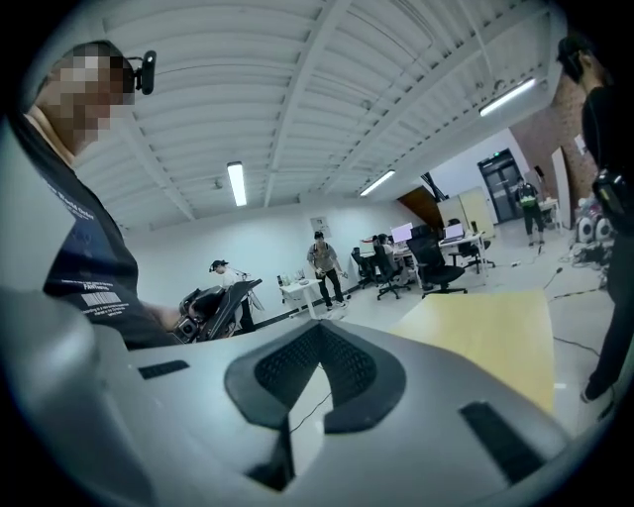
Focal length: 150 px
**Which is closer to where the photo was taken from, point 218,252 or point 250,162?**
point 250,162

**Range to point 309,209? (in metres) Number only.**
3.88

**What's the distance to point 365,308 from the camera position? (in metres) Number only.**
2.59

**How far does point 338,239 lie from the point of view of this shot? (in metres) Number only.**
4.03

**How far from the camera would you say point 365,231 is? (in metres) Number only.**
4.49

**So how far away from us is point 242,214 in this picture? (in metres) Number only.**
3.32

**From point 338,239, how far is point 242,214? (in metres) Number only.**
2.54

